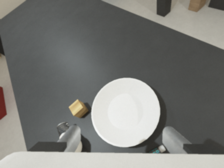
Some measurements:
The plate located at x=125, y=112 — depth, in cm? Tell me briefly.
From the lens, the plate located at x=125, y=112 is about 26.3 cm away.
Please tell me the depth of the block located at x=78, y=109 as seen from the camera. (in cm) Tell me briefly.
The depth of the block located at x=78, y=109 is 27.7 cm.
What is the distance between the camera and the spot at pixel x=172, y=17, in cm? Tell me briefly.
The distance from the camera to the spot at pixel x=172, y=17 is 150.5 cm.
